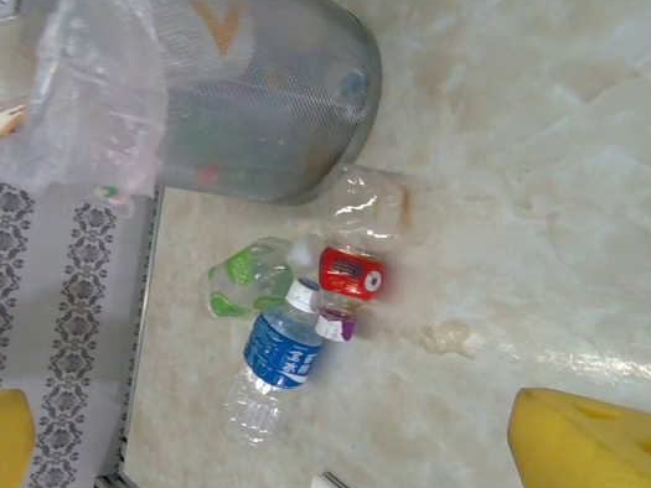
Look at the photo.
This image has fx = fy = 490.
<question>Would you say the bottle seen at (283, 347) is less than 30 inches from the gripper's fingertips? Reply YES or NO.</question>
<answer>YES</answer>
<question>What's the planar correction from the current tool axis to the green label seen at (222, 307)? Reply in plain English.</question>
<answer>To center the green label seen at (222, 307) on the tool axis, the gripper moves 1.8 inches left and 8.6 inches down.</answer>
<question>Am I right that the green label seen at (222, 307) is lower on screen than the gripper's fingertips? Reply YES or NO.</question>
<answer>NO.</answer>
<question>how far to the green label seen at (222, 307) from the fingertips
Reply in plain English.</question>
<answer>Measured from the fingertips, the green label seen at (222, 307) is 16.2 inches away.</answer>
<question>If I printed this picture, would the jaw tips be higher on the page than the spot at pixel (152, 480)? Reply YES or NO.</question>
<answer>YES.</answer>
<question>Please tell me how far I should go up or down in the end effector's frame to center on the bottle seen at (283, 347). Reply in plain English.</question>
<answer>The gripper's vertical error to the bottle seen at (283, 347), expressed in its own frame, is 7.9 inches down.</answer>
